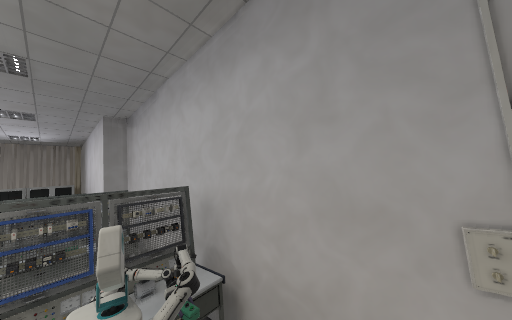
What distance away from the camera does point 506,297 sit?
2.556 ft

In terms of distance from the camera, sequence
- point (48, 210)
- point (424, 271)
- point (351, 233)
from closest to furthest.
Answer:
point (424, 271) → point (351, 233) → point (48, 210)

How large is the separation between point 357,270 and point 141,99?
4266 millimetres

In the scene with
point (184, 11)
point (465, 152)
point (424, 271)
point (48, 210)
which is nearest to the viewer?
point (465, 152)

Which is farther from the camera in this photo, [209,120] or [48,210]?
[209,120]

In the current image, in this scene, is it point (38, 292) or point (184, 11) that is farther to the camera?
point (184, 11)

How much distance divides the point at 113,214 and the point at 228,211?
1.002 m

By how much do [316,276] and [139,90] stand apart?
381.8 cm

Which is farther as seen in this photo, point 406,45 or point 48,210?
point 48,210

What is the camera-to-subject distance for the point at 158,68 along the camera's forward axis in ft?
9.046

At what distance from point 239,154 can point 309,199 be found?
0.832 meters

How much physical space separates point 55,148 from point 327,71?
916.7 cm

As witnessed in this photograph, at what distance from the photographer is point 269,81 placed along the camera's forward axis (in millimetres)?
1637

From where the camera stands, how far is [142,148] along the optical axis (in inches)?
151.49

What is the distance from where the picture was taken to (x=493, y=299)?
0.802 m

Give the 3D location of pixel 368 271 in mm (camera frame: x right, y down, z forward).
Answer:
(670, 664, 1115)

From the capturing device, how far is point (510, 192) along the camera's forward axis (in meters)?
0.776

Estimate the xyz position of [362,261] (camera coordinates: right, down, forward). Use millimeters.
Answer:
(647, 617, 1137)

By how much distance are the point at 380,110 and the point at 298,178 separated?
68.1cm

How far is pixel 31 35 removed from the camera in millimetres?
2007

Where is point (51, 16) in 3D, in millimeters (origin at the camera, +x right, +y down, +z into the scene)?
(-1982, -1391, 1813)

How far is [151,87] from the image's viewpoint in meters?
3.269

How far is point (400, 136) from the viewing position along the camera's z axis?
1.021 meters
